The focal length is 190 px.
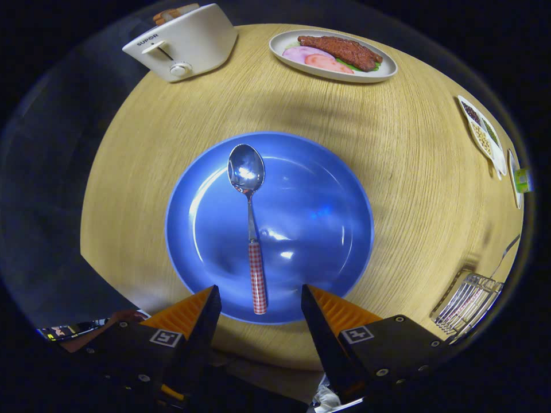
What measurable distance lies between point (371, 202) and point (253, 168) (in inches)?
5.07

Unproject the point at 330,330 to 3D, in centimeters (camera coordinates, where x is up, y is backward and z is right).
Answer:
(-7.5, -7.6, 3.1)

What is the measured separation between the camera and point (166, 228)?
17.6cm

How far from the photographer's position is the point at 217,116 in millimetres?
215

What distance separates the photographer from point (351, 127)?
7.46 inches

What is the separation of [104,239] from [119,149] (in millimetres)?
195

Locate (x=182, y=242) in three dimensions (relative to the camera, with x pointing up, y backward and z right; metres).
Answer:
(-0.046, -0.189, -0.103)

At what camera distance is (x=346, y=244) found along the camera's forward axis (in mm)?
169

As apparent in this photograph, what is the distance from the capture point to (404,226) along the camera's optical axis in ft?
0.564

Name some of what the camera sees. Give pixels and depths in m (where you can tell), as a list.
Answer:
- round wooden table (403, 171): 0.177 m
- wire cutlery holder (466, 301)
- spoon (252, 223): 0.187 m
- blue plate (323, 229): 0.177 m
- fork (504, 255)
- white toaster (182, 46)

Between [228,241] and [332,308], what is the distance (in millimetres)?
129

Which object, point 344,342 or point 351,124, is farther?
point 351,124

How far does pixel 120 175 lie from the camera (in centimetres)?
23.5

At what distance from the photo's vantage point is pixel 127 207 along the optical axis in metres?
0.226

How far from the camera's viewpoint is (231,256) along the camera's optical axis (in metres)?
0.189

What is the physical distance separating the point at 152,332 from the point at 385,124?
300 mm

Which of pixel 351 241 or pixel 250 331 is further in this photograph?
pixel 250 331
